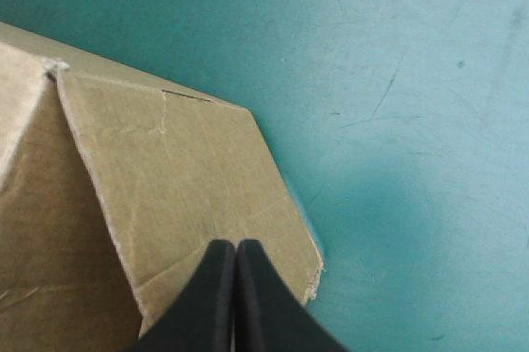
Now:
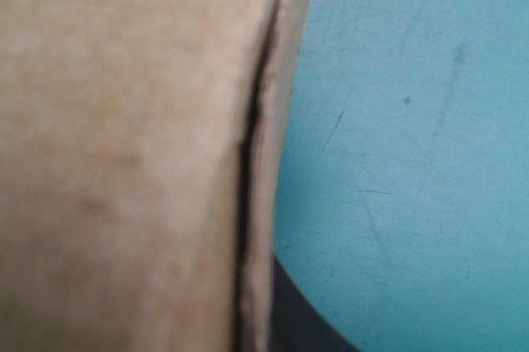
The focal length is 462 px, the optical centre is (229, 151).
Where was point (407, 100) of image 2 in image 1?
[461, 63]
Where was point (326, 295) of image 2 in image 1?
[374, 255]
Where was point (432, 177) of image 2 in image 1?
[488, 140]
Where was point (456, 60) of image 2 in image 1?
[513, 22]
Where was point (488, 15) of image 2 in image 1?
out of view
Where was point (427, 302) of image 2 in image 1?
[481, 270]
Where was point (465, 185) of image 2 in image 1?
[524, 149]
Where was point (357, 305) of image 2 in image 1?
[406, 268]
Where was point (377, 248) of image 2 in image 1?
[428, 210]
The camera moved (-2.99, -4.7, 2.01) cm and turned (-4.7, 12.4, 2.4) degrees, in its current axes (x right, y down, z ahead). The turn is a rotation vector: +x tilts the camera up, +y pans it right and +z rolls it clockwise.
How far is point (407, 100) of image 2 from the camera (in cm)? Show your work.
Match in image 1: (461, 63)
Lens distortion: small
Corrected for the turn = (461, 63) rotated by (4.7, -12.4, -2.4) degrees = (345, 24)
Disparity in y = 24 − 100 = -76 px
Pixels from centre = 24 − 151 = -127 px
Depth = (focal length × move down − pixels from centre × move ahead) ÷ disparity = (462 × (-4.7) − (-127) × 2.01) ÷ (-76) = (-2171.4 − (-255.27)) ÷ (-76) = -1916.13 ÷ (-76) = 25.2 cm
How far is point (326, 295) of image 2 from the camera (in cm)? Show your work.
Match in image 1: (374, 255)
Lens distortion: small
Corrected for the turn = (374, 255) rotated by (4.7, -12.4, -2.4) degrees = (272, 208)
Disparity in y = 208 − 295 = -87 px
Pixels from centre = 208 − 151 = 57 px
Depth = (focal length × move down − pixels from centre × move ahead) ÷ disparity = (462 × (-4.7) − 57 × 2.01) ÷ (-87) = (-2171.4 − 114.57) ÷ (-87) = -2285.97 ÷ (-87) = 26.3 cm
